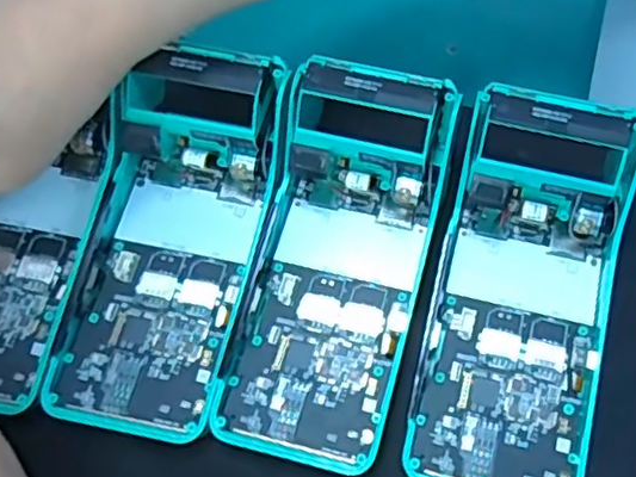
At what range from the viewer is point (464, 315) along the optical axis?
1.070ft

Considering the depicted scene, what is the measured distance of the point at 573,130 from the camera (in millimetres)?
296

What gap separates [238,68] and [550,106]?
0.459 ft

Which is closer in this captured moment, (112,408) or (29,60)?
(29,60)

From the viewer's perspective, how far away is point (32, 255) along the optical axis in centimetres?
36.2

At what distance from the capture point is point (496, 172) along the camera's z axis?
311mm

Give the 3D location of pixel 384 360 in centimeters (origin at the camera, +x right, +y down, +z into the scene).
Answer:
(3.0, 5.4, 32.5)

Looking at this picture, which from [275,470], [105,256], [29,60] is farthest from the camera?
[105,256]

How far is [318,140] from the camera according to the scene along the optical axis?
1.073 feet

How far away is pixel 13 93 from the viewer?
283 mm

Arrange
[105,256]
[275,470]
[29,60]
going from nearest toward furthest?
[29,60] < [275,470] < [105,256]

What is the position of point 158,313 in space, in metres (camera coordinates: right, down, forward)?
(-0.072, 0.033, 0.345)

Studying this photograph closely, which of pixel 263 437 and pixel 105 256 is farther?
pixel 105 256

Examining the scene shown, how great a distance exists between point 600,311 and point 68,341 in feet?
0.78

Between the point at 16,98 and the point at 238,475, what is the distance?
176 millimetres

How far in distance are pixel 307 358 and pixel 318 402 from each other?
0.065ft

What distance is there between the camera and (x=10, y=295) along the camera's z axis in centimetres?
35.5

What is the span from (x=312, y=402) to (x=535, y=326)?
0.344 ft

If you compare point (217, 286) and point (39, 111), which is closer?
point (39, 111)

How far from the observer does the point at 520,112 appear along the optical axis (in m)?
0.30

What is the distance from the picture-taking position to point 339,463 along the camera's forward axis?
1.025 feet

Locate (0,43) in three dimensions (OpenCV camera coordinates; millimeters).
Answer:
(-120, -74, 282)

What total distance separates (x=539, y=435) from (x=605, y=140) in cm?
12.8
